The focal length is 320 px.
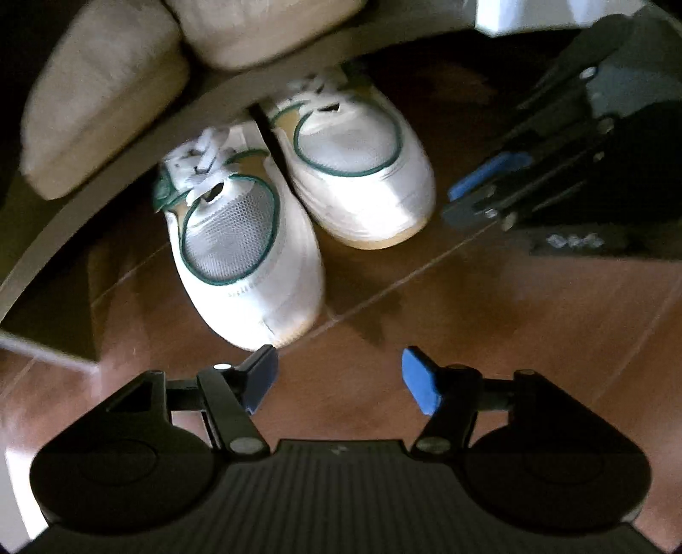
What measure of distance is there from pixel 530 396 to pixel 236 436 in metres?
0.079

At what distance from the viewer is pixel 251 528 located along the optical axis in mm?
37

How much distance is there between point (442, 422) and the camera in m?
0.071

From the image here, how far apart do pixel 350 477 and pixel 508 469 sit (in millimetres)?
32

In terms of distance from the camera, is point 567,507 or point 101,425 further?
point 101,425

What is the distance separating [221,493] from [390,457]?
34 millimetres

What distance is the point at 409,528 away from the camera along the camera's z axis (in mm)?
38

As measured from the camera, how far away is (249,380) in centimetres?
10.9

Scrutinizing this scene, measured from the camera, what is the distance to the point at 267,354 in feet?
0.427

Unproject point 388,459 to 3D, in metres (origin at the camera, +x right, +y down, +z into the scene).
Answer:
(0.009, 0.037, 0.057)

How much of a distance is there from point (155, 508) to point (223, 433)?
0.094 ft

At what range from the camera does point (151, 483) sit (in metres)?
0.043

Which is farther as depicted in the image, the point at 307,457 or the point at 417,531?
the point at 307,457

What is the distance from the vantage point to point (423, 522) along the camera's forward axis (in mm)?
39

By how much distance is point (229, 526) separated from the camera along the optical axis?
1.46 inches

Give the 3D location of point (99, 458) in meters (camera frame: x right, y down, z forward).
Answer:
(-0.053, 0.039, 0.044)

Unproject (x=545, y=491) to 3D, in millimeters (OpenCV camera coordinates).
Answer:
(37, 39, 40)

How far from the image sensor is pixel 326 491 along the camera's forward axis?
0.157ft

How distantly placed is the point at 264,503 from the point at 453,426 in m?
0.047
